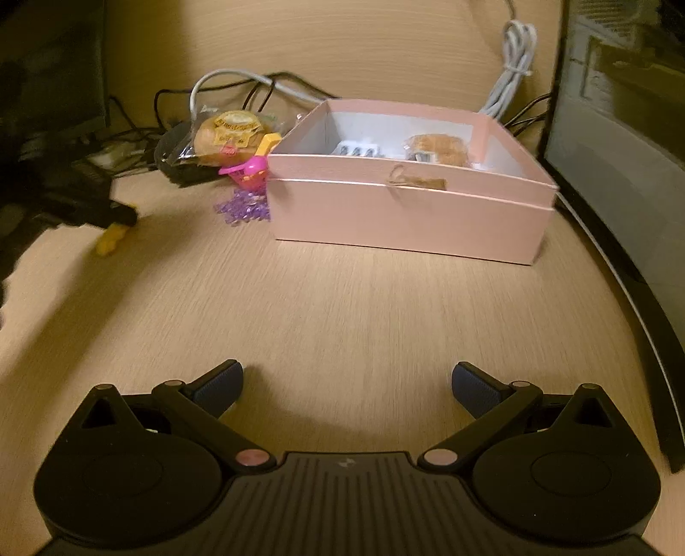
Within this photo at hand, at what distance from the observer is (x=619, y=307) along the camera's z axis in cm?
19.0

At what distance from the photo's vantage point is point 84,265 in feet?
0.71

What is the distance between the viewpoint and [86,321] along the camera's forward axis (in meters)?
0.17

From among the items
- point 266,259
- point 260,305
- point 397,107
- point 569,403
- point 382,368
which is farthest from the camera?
point 397,107

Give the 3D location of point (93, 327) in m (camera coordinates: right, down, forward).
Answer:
(-0.177, 0.024, 0.170)

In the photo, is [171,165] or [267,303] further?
[171,165]

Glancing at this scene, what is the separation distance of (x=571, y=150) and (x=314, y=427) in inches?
13.80

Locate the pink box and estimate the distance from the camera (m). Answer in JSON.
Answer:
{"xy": [407, 213], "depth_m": 0.209}

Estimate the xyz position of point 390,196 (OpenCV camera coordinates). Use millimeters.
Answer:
(27, -62, 202)

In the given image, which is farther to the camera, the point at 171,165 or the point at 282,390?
the point at 171,165

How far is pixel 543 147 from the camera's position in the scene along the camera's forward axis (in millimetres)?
310

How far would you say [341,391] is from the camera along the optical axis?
15.0 centimetres

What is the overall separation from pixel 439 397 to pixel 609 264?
18.9 cm

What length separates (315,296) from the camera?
0.20m

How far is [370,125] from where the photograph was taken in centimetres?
34.3

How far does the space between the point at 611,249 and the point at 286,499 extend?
0.928ft

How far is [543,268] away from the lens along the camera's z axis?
0.22 metres

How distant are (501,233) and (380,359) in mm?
128
